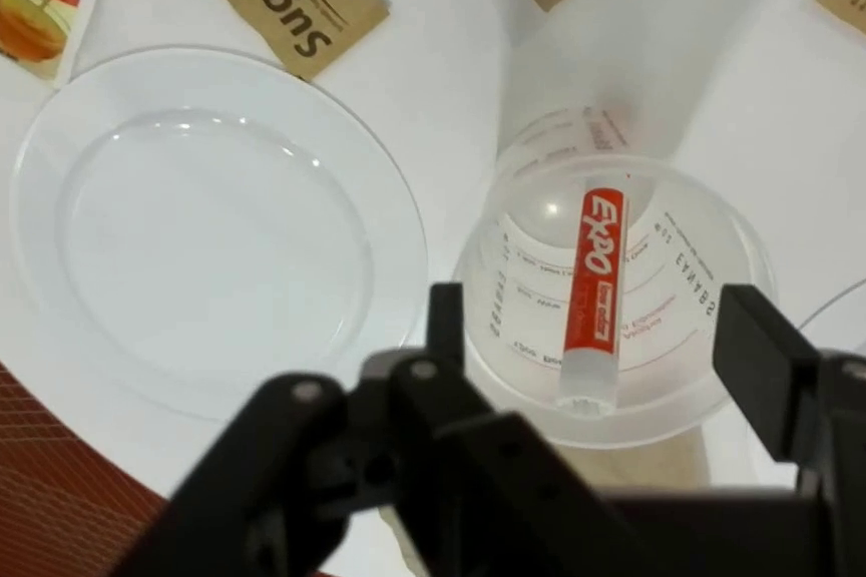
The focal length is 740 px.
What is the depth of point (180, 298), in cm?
33.7
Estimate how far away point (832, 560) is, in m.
0.078
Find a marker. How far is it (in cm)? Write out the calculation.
Pixel: (595, 275)
Endpoints: (570, 297), (618, 303)
Size in pixels = √((618 − 570)² + (303 − 297)²) = 48 px
Physical size ≈ 1.5 cm
Distance from the camera = focal length × physical size / size in pixels = 740 × 1.5 / 48 = 23.1 cm
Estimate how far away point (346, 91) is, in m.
0.294
